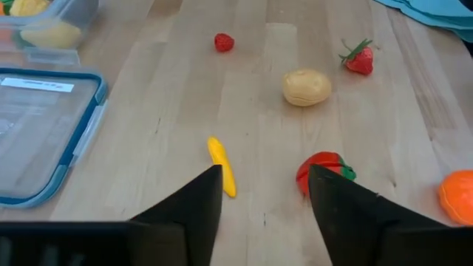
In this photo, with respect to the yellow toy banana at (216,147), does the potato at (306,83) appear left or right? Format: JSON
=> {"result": "right"}
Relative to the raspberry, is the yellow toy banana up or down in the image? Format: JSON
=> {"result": "down"}
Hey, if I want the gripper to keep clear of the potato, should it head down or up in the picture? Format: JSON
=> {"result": "down"}
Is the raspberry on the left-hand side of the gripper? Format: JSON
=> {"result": true}
